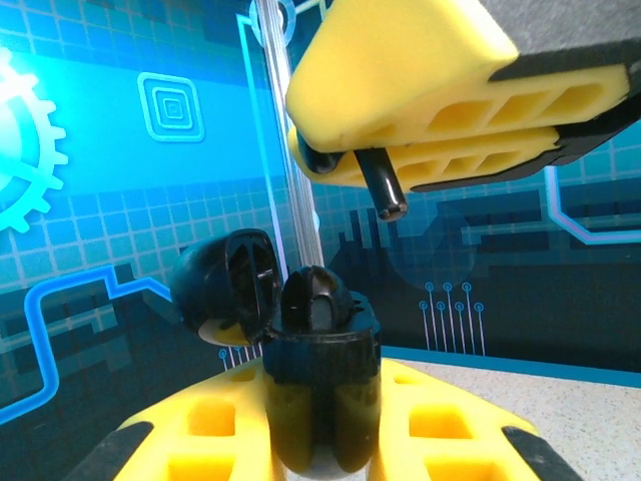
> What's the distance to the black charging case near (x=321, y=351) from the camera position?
I'd say 6.6 centimetres.
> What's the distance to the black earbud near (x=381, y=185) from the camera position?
I'd say 7.4 centimetres.
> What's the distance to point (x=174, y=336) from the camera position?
I'd say 64.8 centimetres.
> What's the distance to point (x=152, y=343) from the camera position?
I'd say 61.7 centimetres.
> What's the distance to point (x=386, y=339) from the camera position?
I'd say 86.2 centimetres.
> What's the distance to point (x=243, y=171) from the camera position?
I'd say 79.4 centimetres.
